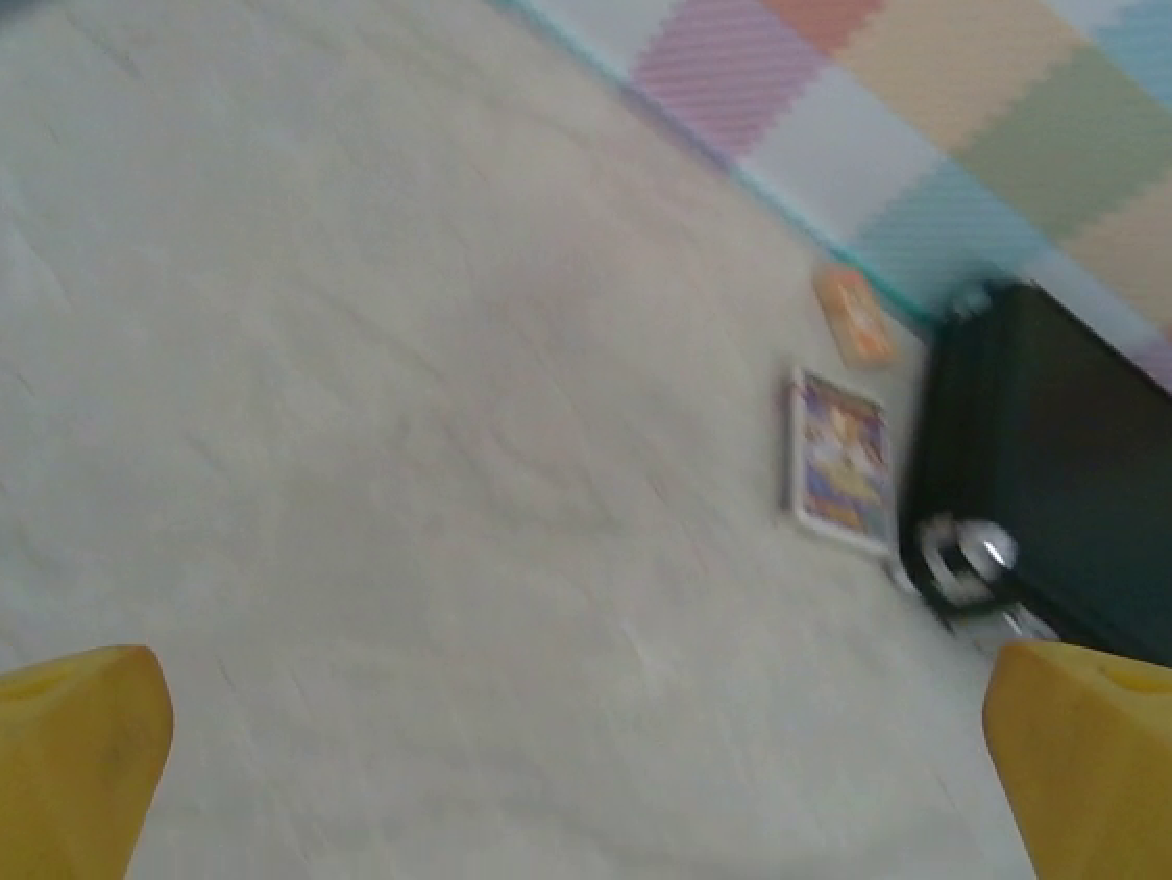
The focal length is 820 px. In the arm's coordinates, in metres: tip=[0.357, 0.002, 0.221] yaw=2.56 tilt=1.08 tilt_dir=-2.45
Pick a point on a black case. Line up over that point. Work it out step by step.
Black case: pixel (1045, 436)
Where the gripper would land: (246, 809)
Gap right in the image ≈ 0.338 m
Gap up in the image ≈ 0.170 m
Image right, in the arm's axes = (cos(yaw), sin(yaw)) = (cos(2.56), sin(2.56)) = (-0.836, 0.549)
Image up, in the arm's axes = (-sin(yaw), cos(yaw)) = (-0.549, -0.836)
Move = gap right × image right + gap up × image up = 0.338 × (-0.836, 0.549) + 0.170 × (-0.549, -0.836) = (-0.376, 0.043) m
Target = tip + move = (0.357, 0.002) + (-0.376, 0.043) = (-0.019, 0.045) m
Distance to move = √((-0.376)² + 0.043²) = 0.378 m
Lined up before moving (within 0.02 m)? 0.378 ≥ 0.02, so no
